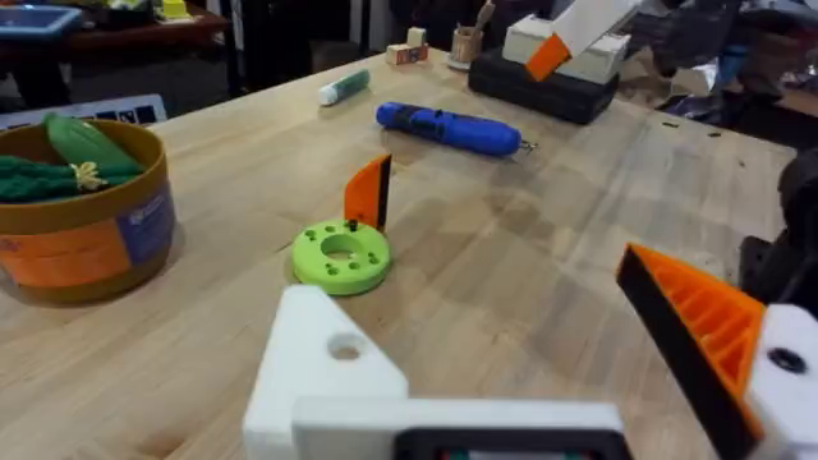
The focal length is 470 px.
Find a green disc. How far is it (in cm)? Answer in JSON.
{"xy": [340, 256], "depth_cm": 43.5}
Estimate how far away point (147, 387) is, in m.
0.31
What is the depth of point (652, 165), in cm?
67.4
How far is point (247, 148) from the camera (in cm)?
59.4
